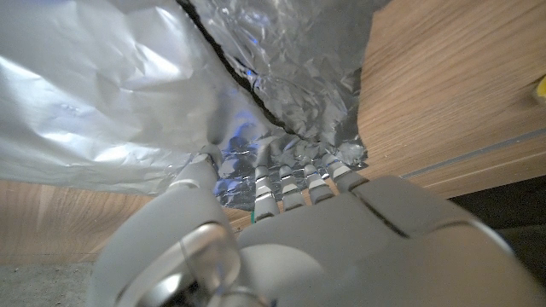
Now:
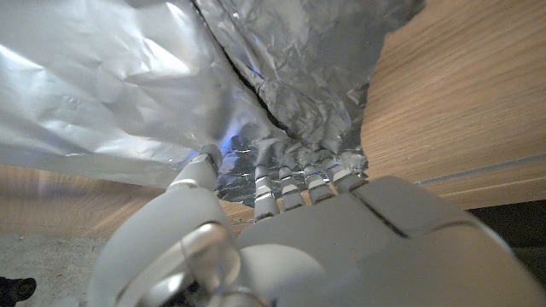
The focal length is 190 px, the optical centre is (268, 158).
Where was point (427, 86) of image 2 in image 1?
[398, 87]
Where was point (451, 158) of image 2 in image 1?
[432, 149]
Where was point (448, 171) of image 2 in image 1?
[432, 162]
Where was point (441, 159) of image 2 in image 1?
[423, 151]
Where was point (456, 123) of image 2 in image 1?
[430, 117]
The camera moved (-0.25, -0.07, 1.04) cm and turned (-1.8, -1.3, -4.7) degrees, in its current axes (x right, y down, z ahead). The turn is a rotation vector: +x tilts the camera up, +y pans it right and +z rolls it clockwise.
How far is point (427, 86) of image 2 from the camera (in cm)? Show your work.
Same point in image 1: (398, 87)
Lens distortion: small, but non-square pixels can throw off triangulation
Depth by eye ≈ 12.3 cm
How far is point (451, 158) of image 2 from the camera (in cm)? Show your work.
Same point in image 1: (432, 149)
Lens distortion: small
Without the rotation = (432, 149) rotated by (1.8, 1.3, 4.7) degrees = (440, 157)
Parallax in x = 440 - 451 = -11 px
Pixels from centre = 440 - 268 = 172 px
Depth = (focal length · move right - pixels from centre · move ahead) / parallax = (190 · (-0.25) - 172 · 1.04) / (-11) = (-47.5 - 178.88) / (-11) = -226.38 / (-11) = 20.6 cm
